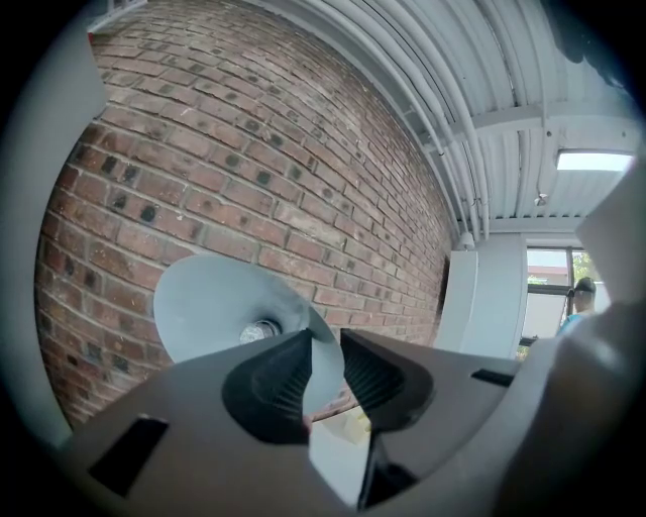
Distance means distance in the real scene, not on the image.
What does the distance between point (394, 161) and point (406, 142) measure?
33.0 cm

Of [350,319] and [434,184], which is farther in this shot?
[434,184]

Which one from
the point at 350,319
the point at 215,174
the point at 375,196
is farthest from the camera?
the point at 375,196

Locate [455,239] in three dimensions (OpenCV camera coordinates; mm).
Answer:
(1852, -258, 1753)

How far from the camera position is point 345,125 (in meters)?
0.470

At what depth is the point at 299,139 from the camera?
36.8 centimetres

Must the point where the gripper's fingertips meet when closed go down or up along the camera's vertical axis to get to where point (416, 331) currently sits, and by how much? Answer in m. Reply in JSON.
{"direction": "down", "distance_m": 0.471}

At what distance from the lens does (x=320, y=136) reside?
408mm

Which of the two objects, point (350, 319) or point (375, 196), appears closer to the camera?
point (350, 319)

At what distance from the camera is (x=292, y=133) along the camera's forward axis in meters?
0.353

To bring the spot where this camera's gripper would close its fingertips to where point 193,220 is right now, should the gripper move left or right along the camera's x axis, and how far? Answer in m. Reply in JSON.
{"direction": "left", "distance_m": 0.268}

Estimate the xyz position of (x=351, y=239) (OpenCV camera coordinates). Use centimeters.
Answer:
(9.2, -6.1, 49.9)

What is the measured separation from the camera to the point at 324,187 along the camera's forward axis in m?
0.425

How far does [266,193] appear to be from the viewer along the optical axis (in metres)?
0.331

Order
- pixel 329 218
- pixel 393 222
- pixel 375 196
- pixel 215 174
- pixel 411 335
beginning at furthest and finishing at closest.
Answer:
pixel 411 335, pixel 393 222, pixel 375 196, pixel 329 218, pixel 215 174

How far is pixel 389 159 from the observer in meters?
0.643

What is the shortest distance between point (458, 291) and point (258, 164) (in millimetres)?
1672

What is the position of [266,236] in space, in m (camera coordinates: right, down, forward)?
(-0.132, -0.049, 0.338)

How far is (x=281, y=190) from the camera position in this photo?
351 mm

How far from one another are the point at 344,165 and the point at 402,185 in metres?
0.428

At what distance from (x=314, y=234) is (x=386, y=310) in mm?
495

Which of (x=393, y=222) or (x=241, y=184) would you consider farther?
(x=393, y=222)

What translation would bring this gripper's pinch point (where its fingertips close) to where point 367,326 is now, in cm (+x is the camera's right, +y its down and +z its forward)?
(17.0, 22.5, 46.7)

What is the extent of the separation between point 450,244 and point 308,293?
74.99 inches

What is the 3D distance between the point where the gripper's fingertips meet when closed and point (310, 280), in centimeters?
30.5

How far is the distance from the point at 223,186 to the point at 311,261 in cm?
27.8

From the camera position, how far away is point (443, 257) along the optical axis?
1.265m
